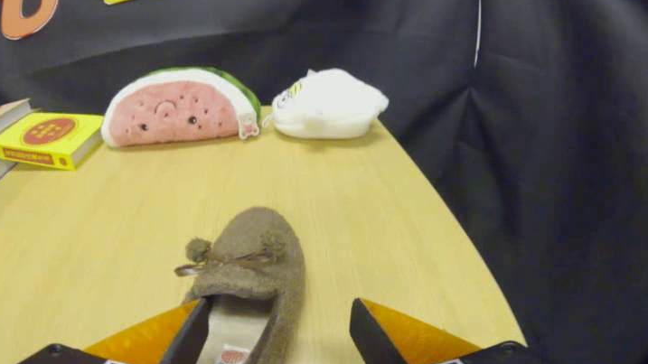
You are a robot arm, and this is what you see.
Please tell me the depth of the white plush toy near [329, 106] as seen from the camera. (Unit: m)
About 0.460 m.
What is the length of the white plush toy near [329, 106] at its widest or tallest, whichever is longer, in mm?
It comes to about 204 mm.
